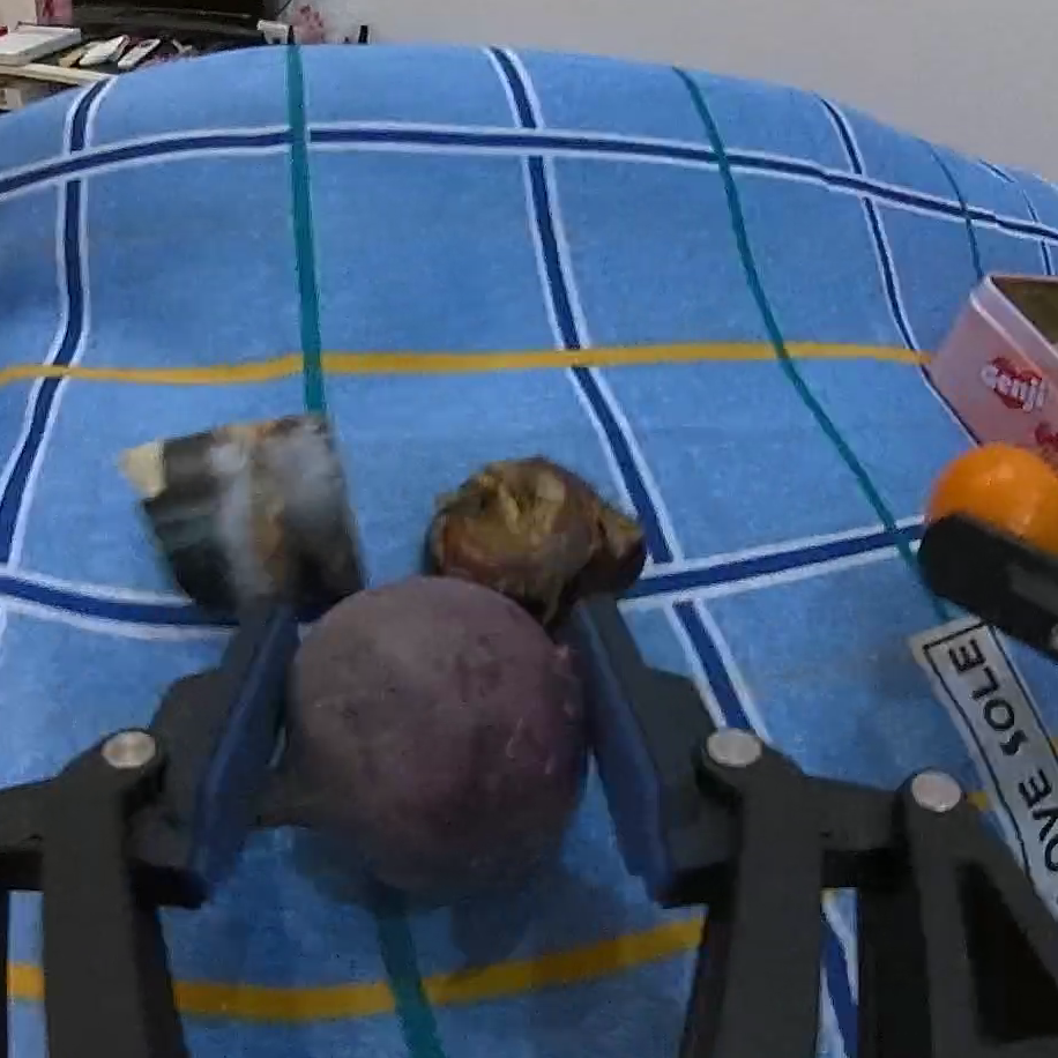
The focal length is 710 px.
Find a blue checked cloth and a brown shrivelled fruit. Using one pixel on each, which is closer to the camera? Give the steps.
Blue checked cloth: at (452, 272), depth ≈ 21.2 cm
Brown shrivelled fruit: at (533, 531), depth ≈ 13.5 cm
Compare the depths: 13.5 < 21.2
Answer: brown shrivelled fruit
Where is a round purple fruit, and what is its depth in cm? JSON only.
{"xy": [440, 734], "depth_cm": 8.6}
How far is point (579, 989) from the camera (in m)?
0.093
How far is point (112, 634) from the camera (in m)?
0.131
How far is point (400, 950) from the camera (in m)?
0.097
